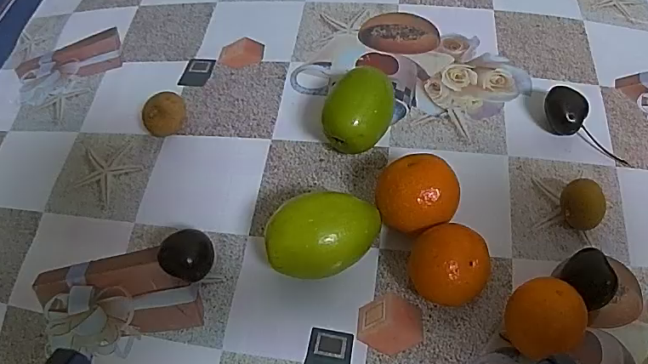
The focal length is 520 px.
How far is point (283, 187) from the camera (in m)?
0.283
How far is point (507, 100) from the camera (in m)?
0.295
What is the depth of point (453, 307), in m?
0.225
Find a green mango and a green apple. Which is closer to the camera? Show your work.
Green mango: at (323, 233), depth ≈ 23.0 cm
Green apple: at (356, 114), depth ≈ 26.3 cm
Compare the depths: 23.0 < 26.3
Answer: green mango
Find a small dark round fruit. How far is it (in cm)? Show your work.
Location: (186, 253)
Edge pixels: (163, 242), (212, 266)
Span in the image = √((212 - 163)² + (266 - 242)²) = 55 px
Physical span ≈ 2.7 cm
Distance from the camera = focal length × physical span / span in the image = 520 × 2.7 / 55 = 25.5 cm
